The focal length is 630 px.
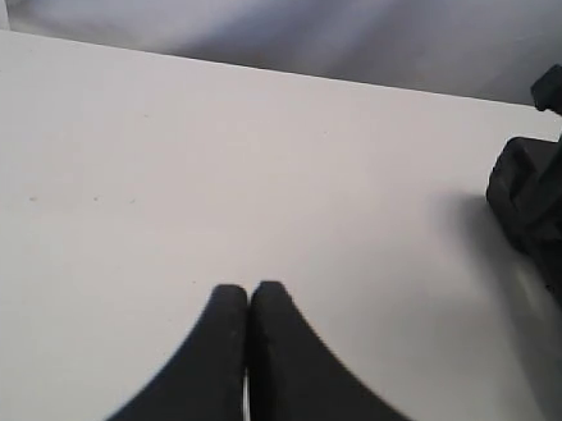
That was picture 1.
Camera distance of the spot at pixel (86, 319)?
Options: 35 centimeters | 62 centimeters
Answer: 35 centimeters
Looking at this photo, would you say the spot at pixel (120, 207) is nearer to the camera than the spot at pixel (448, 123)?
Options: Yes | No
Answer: Yes
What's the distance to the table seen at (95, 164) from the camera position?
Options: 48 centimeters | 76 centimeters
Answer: 48 centimeters
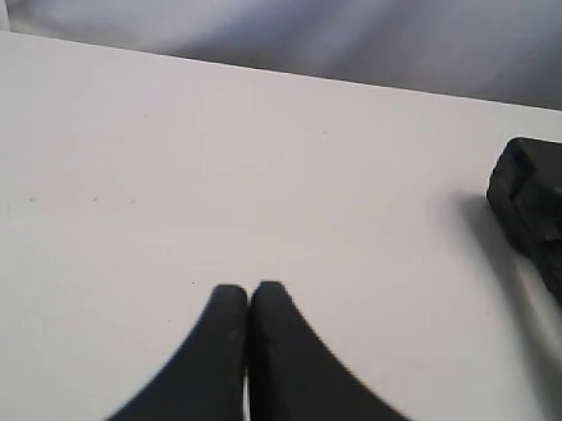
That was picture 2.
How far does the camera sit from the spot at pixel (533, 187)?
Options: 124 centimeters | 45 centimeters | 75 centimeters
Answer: 45 centimeters
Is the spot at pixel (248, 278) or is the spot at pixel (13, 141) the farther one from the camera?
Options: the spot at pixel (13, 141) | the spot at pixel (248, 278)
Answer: the spot at pixel (13, 141)
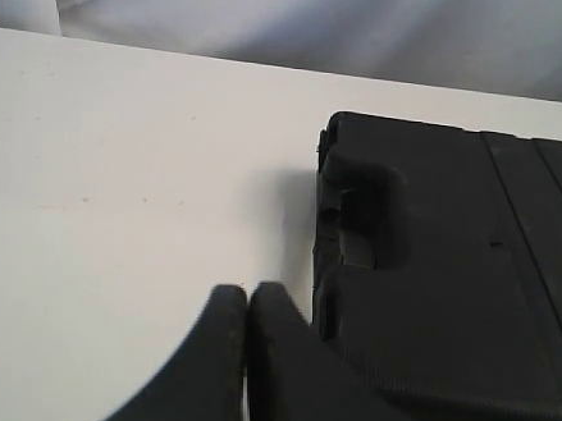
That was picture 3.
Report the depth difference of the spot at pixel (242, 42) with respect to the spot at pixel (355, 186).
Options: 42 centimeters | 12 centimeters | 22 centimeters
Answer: 42 centimeters
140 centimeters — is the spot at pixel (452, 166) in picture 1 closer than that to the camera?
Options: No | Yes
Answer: Yes
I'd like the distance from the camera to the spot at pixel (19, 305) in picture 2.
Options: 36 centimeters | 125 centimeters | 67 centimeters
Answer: 36 centimeters
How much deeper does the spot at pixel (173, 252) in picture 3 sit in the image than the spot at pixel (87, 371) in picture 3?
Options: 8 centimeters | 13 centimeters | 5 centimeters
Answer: 8 centimeters
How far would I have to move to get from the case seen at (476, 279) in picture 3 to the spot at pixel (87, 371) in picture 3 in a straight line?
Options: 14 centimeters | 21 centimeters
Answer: 21 centimeters
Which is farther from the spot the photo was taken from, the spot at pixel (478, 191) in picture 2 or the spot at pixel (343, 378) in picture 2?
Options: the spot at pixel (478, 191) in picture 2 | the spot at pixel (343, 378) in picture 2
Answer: the spot at pixel (478, 191) in picture 2
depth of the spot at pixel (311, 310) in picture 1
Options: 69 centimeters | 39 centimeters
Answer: 39 centimeters
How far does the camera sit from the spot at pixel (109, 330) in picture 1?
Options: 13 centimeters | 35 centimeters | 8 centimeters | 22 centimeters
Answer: 35 centimeters
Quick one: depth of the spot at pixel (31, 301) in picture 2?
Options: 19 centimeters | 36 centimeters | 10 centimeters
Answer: 36 centimeters
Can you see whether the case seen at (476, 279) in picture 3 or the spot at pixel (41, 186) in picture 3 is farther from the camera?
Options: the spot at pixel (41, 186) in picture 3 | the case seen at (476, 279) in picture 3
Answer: the spot at pixel (41, 186) in picture 3
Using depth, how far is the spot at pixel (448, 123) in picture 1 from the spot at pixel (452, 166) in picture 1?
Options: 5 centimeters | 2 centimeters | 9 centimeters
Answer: 9 centimeters
